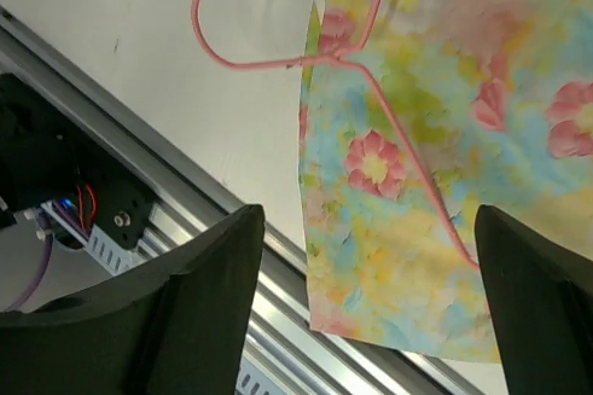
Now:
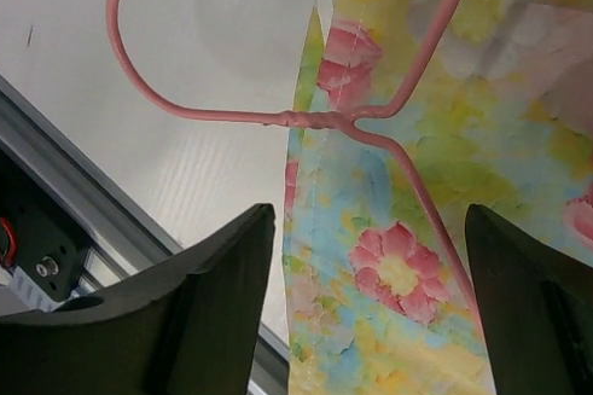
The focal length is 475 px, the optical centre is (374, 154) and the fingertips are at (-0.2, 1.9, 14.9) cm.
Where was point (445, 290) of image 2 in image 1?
[404, 169]
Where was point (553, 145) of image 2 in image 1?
[459, 68]
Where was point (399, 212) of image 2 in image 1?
[373, 123]
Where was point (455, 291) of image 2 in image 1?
[410, 167]
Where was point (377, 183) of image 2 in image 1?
[358, 107]
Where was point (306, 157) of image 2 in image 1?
[312, 100]
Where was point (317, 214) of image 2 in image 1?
[321, 138]
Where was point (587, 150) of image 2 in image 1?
[474, 65]
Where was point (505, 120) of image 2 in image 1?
[431, 57]
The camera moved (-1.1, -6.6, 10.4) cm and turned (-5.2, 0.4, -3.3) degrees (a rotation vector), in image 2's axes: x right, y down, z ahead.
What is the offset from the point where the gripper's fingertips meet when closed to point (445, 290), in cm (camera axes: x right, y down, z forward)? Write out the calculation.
In image 1: (404, 169)
Lens distortion: small
With the camera's turn undone = (404, 169) rotated by (5.2, -0.4, 3.3) degrees = (401, 127)
Parallax in y = 127 − 290 = -163 px
Pixels from centre = 127 − 154 = -27 px
Depth = (focal length × move down − pixels from centre × move ahead) ÷ parallax = (475 × (-6.6) − (-27) × 10.4) ÷ (-163) = (-3135 − (-280.8)) ÷ (-163) = -2854.2 ÷ (-163) = 17.5 cm
Right of the camera = (x − centre x) × depth ÷ focal length = (445 − 374) × 17.5 ÷ 475 = 2.6 cm
Down from the camera = (y − centre y) × depth ÷ focal length = (290 − 154) × 17.5 ÷ 475 = 5.0 cm
From the fingertips = (right, down, depth) − fingertips = (2.6, 5.0, 17.5) − (-0.2, 1.9, 14.9) = (2.8, 3.1, 2.6) cm
Would the fingertips close on that exact spot? no
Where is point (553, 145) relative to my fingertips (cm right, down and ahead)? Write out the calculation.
In image 1: (459, 68)
Lens distortion: small
With the camera's turn undone = (459, 68) rotated by (5.2, -0.4, 3.3) degrees = (463, 28)
Parallax in y = 28 − 145 = -117 px
Pixels from centre = 28 − 154 = -126 px
Depth = (focal length × move down − pixels from centre × move ahead) ÷ parallax = (475 × (-6.6) − (-126) × 10.4) ÷ (-117) = (-3135 − (-1310.4)) ÷ (-117) = -1824.6 ÷ (-117) = 15.6 cm
Right of the camera = (x − centre x) × depth ÷ focal length = (553 − 374) × 15.6 ÷ 475 = 5.9 cm
Down from the camera = (y − centre y) × depth ÷ focal length = (145 − 154) × 15.6 ÷ 475 = -0.3 cm
From the fingertips = (right, down, depth) − fingertips = (5.9, -0.3, 15.6) − (-0.2, 1.9, 14.9) = (6.1, -2.2, 0.7) cm
Would the fingertips close on that exact spot? no
